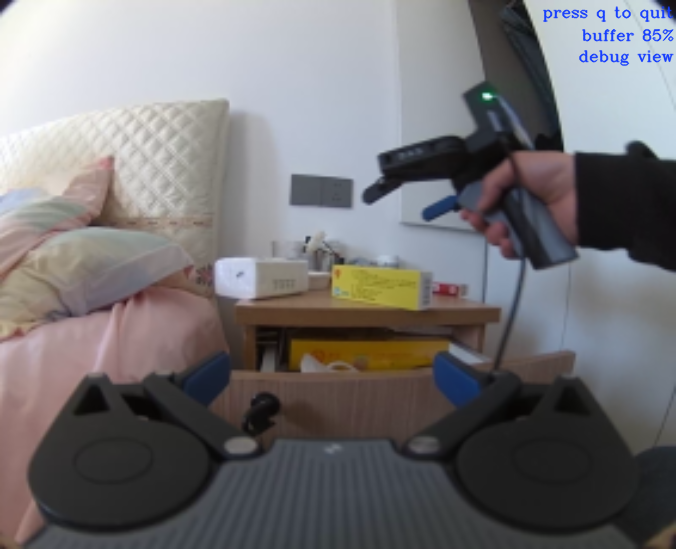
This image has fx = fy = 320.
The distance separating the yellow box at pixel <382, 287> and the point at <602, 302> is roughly 0.536 metres.
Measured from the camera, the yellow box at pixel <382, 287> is 0.445 metres away.
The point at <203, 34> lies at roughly 0.715 metres from the camera.
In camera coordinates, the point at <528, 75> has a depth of 0.912 metres.
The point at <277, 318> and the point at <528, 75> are 1.370 metres apart.
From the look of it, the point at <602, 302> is 0.508 metres from the camera.
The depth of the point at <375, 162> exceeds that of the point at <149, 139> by 0.252 metres.
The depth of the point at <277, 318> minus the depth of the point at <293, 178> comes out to -0.435 metres.
